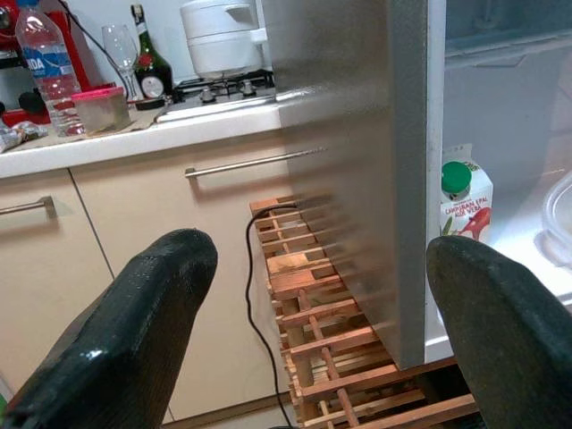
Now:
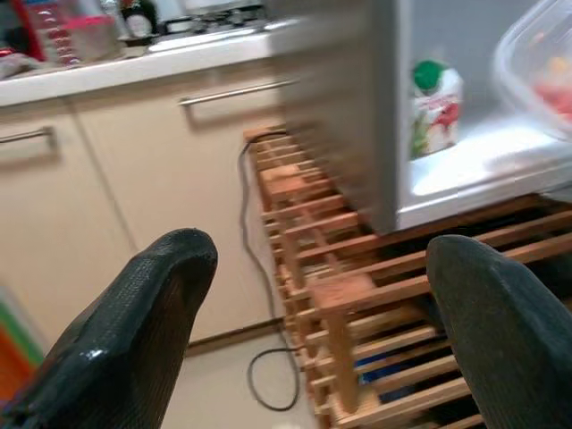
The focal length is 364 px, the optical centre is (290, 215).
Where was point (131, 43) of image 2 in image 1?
[142, 106]
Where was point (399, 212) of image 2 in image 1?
[425, 344]
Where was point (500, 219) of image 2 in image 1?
hidden
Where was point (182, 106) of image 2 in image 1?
[187, 178]
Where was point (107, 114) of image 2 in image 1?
[109, 185]
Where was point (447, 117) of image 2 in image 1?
[475, 223]
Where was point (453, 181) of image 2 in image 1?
hidden
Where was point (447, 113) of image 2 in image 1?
[475, 219]
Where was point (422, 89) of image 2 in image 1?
[448, 193]
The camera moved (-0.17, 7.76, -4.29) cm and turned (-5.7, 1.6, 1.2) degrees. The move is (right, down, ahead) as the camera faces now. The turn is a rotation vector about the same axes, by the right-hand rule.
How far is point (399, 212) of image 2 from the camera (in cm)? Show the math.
Match in image 1: (425, 344)
Lens distortion: small
Corrected for the turn = (425, 344) rotated by (5.7, -1.6, -1.2) degrees = (412, 301)
Shift in y = 301 - 212 = 89 px
Pixels from centre = 301 - 215 = 86 px
Depth = (focal length * move down - pixels from centre * move ahead) / shift = (364 * 7.76 - 86 * (-4.29)) / 89 = (2824.64 - (-368.94)) / 89 = 3193.58 / 89 = 35.9 cm
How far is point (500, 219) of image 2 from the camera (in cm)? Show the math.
Match in image 1: hidden, so can't triangulate
Estimated depth: about 39.7 cm
